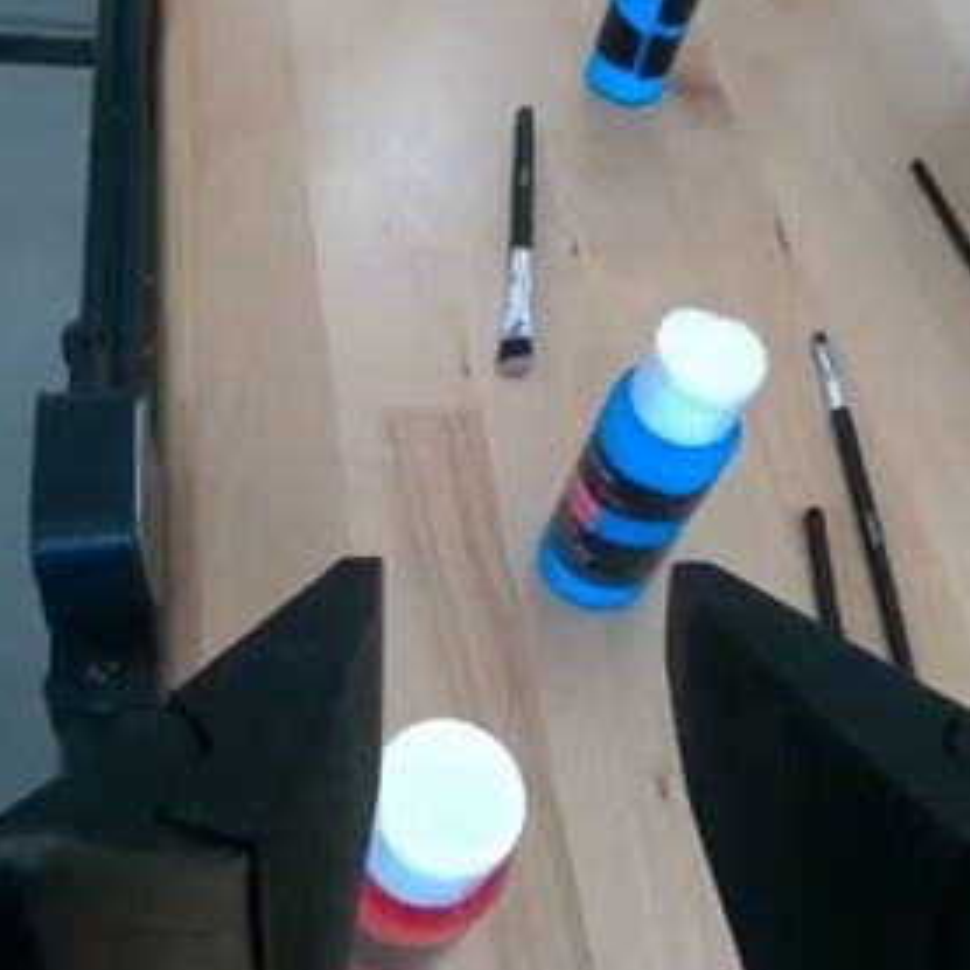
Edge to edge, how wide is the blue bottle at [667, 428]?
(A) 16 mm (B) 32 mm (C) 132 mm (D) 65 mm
(B)

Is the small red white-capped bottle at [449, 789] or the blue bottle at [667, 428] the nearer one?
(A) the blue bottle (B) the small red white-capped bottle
(B)

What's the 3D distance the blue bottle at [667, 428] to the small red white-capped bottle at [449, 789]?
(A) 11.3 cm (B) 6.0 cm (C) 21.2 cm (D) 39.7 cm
(A)

